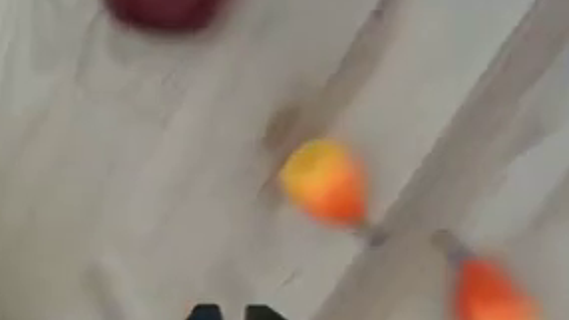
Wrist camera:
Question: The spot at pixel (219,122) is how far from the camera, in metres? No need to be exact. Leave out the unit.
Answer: 0.27

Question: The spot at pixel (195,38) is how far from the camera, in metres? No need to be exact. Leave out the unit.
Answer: 0.27

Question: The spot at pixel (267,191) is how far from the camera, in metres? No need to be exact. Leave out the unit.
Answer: 0.28

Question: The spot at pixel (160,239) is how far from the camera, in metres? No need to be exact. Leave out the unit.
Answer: 0.28

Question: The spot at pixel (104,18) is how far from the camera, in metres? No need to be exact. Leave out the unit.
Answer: 0.27

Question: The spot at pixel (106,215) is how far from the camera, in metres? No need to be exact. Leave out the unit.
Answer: 0.28

